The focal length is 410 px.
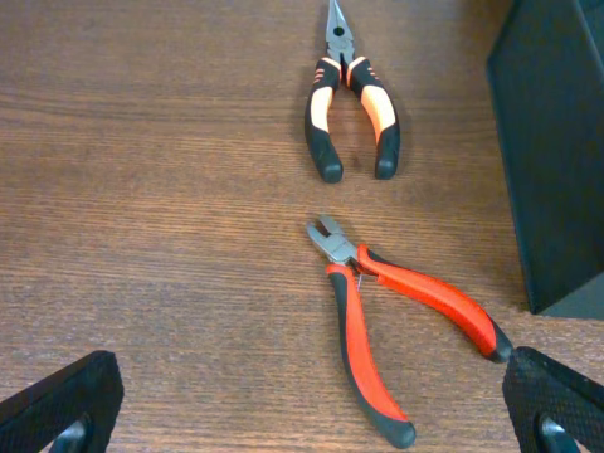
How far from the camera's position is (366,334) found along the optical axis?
19.0 centimetres

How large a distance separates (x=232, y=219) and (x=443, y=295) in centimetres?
11.5

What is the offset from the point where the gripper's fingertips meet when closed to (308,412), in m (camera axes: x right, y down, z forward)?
(0.001, 0.046, 0.079)

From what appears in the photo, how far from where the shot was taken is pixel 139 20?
31.3cm

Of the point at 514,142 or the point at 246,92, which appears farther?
the point at 246,92

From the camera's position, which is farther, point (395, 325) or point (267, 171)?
point (267, 171)

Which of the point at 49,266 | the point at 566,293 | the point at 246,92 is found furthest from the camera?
the point at 246,92

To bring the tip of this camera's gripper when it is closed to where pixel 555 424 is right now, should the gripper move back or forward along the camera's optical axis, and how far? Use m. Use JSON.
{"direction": "back", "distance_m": 0.020}

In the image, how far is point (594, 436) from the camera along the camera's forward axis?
2.55 inches

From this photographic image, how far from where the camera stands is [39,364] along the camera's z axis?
18.9 cm

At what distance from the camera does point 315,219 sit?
8.72 inches

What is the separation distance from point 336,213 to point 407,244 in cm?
4.1

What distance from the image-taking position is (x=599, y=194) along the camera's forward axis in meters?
0.15

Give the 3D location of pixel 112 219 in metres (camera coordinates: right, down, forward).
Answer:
(-0.103, -0.004, 0.226)

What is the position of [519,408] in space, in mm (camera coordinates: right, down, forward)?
(48, 40, 88)

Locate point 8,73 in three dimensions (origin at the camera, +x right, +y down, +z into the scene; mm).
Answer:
(-204, -106, 288)

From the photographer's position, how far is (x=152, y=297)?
20.3cm

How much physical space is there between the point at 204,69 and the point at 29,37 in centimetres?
14.1

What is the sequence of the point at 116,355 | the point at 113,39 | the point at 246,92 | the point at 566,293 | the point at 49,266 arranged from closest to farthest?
the point at 566,293
the point at 116,355
the point at 49,266
the point at 246,92
the point at 113,39

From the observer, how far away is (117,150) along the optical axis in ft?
0.82

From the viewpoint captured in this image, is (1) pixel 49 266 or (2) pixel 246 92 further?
(2) pixel 246 92

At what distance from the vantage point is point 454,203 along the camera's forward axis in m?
0.22

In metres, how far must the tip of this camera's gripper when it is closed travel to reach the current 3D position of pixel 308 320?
0.10

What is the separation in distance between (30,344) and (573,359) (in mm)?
251

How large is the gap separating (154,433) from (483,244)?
0.18 metres

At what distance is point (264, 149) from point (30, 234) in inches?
5.35

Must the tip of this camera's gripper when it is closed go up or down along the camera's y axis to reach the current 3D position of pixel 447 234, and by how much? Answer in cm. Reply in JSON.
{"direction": "up", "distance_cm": 3.0}
